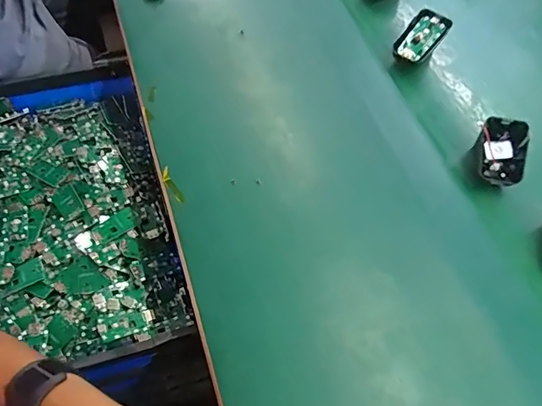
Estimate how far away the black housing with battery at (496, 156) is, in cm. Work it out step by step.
Endpoints: (500, 117), (500, 188)
True size ~ 7.3 cm
Size in pixels = 188 - 117 = 71 px
Focal length ~ 430 px
Distance from the camera = focal length * true size / size in pixels = 430 * 7.3 / 71 = 44.2 cm
